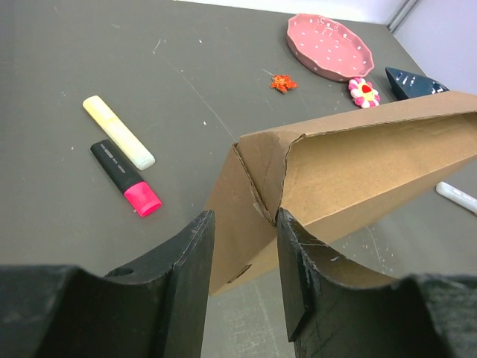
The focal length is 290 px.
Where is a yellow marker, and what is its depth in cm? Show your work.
Pixel: (105, 117)
Edge pixels: (111, 139), (125, 126)
Size in the image = sqrt((125 - 111)^2 + (139 - 126)^2) = 19 px
Physical size ≈ 2.3 cm
Distance = focal length * physical size / size in the image = 290 * 2.3 / 19 = 35.1 cm
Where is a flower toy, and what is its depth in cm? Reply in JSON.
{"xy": [365, 96], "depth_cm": 53.7}
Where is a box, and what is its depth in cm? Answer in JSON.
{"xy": [337, 169], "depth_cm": 19.1}
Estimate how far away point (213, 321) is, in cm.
28.5
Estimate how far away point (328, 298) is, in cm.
5.3
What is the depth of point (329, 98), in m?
0.53
